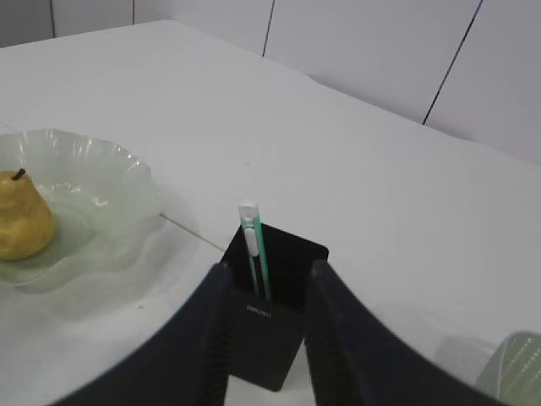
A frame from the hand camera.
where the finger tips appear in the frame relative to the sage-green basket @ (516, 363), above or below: above
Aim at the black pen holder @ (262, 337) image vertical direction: down
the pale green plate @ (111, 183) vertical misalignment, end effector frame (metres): down 0.115
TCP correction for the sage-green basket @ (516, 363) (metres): right 0.200 / down 0.192
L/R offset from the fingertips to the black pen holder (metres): left 0.002
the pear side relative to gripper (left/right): left
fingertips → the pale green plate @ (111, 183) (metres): 0.388
